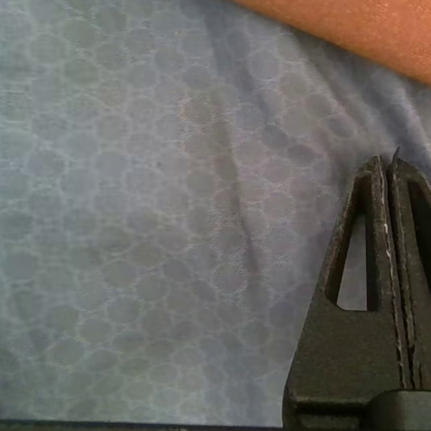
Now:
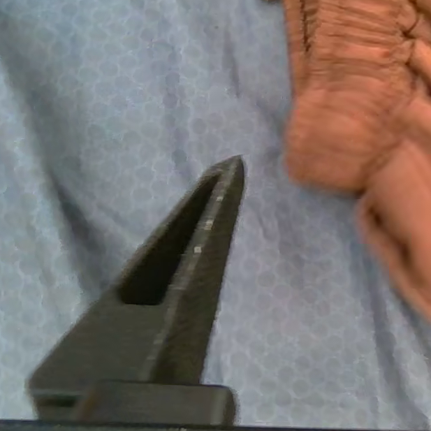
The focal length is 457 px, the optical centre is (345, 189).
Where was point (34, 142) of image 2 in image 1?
out of view
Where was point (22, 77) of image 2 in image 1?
out of view
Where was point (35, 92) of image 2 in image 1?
out of view
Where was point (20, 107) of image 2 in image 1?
out of view
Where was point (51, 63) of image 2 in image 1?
out of view
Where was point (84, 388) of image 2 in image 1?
on the gripper
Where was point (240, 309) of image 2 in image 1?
out of view
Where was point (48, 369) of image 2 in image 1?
on the gripper
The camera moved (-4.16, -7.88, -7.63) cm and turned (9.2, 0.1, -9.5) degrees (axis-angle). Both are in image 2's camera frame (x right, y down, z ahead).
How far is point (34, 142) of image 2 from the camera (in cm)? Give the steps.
In image 1: out of view, so can't triangulate
Depth by eye ≈ 16.0 cm
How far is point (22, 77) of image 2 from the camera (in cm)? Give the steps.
In image 1: out of view, so can't triangulate
Depth by eye ≈ 16.2 cm
